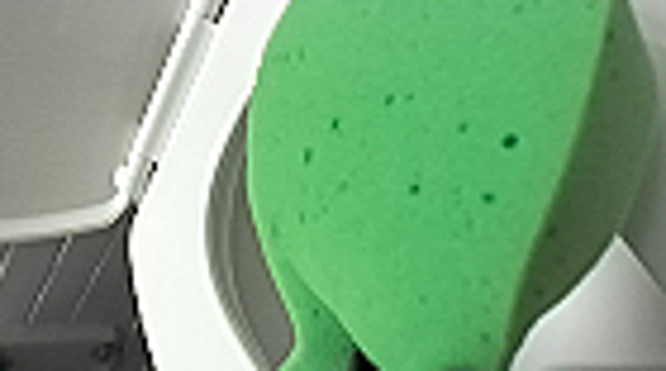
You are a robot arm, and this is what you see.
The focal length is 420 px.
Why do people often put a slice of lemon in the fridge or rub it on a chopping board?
Lemon helps to reduce unpleasant smells.
Estimate depth: the surface at (16,225). I need it in mm.
~337 millimeters
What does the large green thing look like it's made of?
Sponge or foam
how far away is the spot located at (45,83) from the camera in this shot
I need it in mm.
~309 millimeters
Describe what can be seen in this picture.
A green, sponge-like object dotted with small dark holes is in front of a white object with a curved opening, with a pale panel on the left and a dark grey surface below it.
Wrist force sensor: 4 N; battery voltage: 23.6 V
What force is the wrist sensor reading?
4 N
How far back from the lens is the surface at (107,107)? I need it in mm.
~339 millimeters
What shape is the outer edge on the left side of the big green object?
It is smoothly curved, bulging outward.
